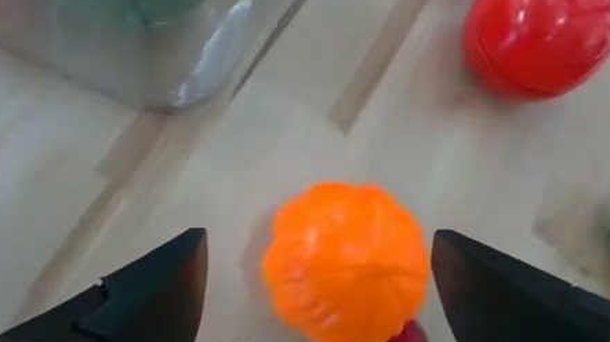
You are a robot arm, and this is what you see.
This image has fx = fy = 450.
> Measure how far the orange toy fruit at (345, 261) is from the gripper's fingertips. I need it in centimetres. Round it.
2 cm
